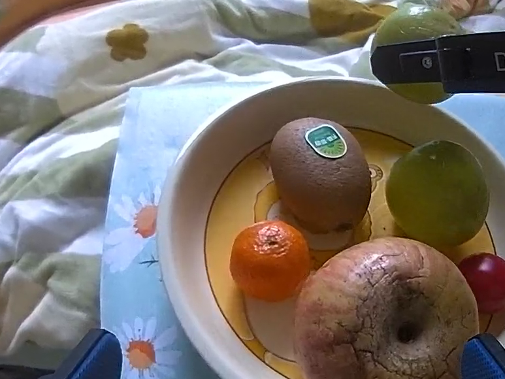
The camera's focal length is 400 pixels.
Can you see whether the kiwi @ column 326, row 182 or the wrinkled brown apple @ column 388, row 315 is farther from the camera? kiwi
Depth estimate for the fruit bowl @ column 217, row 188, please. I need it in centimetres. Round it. 21
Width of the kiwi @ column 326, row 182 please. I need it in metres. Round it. 0.05
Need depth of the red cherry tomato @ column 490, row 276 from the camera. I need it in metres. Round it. 0.18
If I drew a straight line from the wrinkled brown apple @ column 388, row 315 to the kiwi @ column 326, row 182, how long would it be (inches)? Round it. 3
